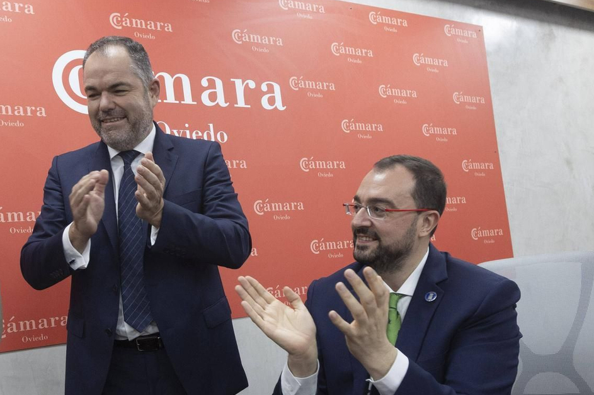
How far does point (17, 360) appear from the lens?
2.25 meters

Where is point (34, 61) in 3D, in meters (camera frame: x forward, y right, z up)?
(2.52, -1.08, 0.55)

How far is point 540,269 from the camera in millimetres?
2327

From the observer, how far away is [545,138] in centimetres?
453

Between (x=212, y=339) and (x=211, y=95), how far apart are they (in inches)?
57.3

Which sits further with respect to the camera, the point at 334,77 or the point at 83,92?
the point at 334,77

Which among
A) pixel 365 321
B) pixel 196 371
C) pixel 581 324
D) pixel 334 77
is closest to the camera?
pixel 365 321

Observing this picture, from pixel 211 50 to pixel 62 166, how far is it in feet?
4.11

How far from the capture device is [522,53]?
4.55m

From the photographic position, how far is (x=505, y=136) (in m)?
4.28

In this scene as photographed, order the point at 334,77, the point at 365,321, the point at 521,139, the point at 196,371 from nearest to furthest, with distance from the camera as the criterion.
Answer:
the point at 365,321, the point at 196,371, the point at 334,77, the point at 521,139

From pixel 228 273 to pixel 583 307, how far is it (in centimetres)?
142

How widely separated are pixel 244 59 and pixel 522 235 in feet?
7.30

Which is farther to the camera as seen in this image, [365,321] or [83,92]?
[83,92]

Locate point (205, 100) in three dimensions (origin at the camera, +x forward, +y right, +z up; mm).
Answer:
(2939, -436, 442)

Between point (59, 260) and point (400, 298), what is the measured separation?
38.3 inches

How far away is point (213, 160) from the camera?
2073mm

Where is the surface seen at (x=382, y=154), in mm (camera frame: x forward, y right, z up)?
(3582, 465, 225)

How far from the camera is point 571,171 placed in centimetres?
463

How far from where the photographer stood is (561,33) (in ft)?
15.9

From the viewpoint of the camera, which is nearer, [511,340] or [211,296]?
[511,340]

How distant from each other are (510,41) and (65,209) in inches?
139

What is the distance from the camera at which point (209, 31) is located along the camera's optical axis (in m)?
3.06
